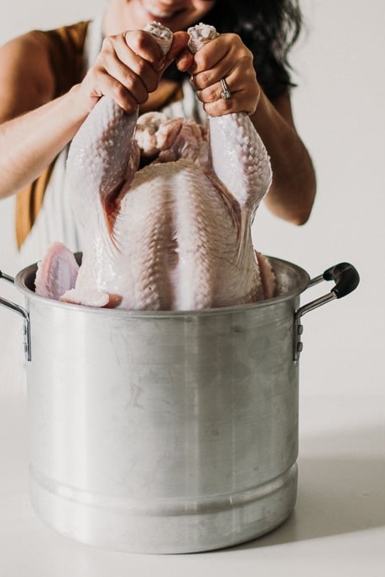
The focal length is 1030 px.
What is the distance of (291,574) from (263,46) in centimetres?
99

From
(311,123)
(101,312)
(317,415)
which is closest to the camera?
(101,312)

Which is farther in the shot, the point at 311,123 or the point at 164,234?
the point at 311,123

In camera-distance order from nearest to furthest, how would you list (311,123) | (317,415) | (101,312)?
(101,312), (317,415), (311,123)

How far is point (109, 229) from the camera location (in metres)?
0.94

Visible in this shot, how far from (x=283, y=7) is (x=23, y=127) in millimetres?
561

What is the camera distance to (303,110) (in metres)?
2.34

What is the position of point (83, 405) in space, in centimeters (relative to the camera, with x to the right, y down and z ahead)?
(-9, 10, 87)

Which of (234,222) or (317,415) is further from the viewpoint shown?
(317,415)

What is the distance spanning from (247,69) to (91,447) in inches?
14.1

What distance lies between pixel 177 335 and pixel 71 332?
0.30 feet

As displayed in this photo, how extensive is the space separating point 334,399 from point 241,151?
463 mm

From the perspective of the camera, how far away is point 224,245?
94cm

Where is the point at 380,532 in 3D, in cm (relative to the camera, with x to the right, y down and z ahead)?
(17, 22, 94)

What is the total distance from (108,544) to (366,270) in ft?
5.36

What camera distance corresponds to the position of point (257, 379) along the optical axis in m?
0.88

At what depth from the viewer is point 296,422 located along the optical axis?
964 millimetres

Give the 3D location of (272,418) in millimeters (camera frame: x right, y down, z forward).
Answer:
(70, 114, 908)

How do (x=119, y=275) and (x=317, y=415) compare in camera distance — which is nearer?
(x=119, y=275)

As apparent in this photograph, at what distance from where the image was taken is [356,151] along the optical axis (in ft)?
7.77

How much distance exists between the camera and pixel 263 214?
2.38m

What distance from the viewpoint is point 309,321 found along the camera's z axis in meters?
2.46

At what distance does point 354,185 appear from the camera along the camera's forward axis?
7.84 ft
